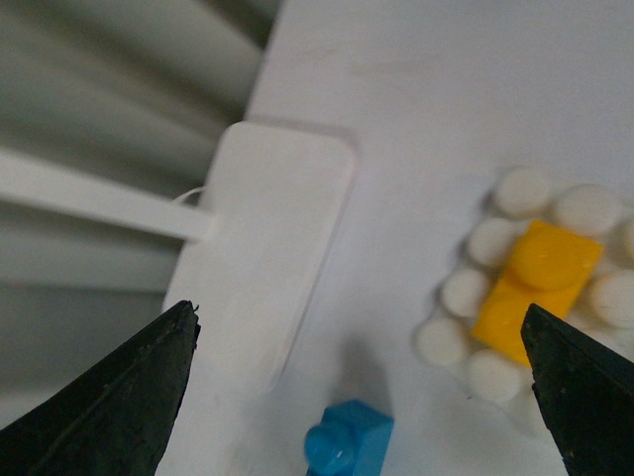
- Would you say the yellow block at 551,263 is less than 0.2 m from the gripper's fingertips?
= Yes
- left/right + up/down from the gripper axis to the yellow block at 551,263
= Right by 0.100 m, down by 0.034 m
